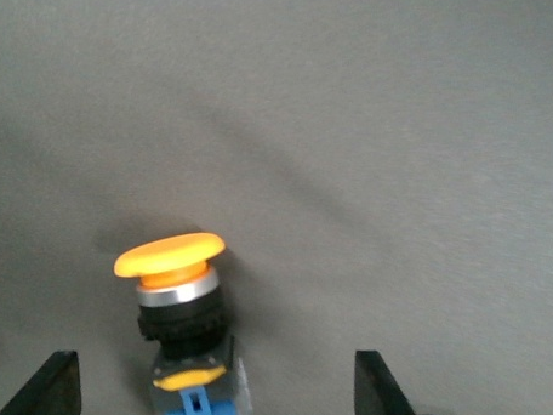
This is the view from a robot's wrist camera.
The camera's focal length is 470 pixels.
[request] How far does the yellow-capped button at x=174, y=273 lie from the point of view of this shot?
Options: 92 millimeters | 156 millimeters
[reply] 156 millimeters
[request] What distance is the point at x=359, y=333 from the camera at?
Options: 113 millimeters | 195 millimeters | 336 millimeters | 66 millimeters
[reply] 195 millimeters
[request] Range to the point at x=211, y=339?
Options: 284 millimeters | 496 millimeters | 93 millimeters | 163 millimeters
[reply] 163 millimeters
[request] distance from camera to the point at x=495, y=98?
Options: 416 millimeters | 190 millimeters
[reply] 190 millimeters
[request] Please report the distance between the lens and the point at x=39, y=277.
Options: 352 millimeters | 182 millimeters
[reply] 182 millimeters
[request] How far away does the point at x=285, y=227 sit from the point where this was shot?
Options: 93 millimeters | 188 millimeters | 46 millimeters | 22 millimeters
[reply] 188 millimeters
[request] Estimate the distance between the camera and the point at x=329, y=265.
Options: 381 millimeters | 191 millimeters | 96 millimeters
[reply] 191 millimeters
[request] What distance separates the point at x=221, y=215 from the camera?
Options: 186 millimeters | 325 millimeters
[reply] 186 millimeters
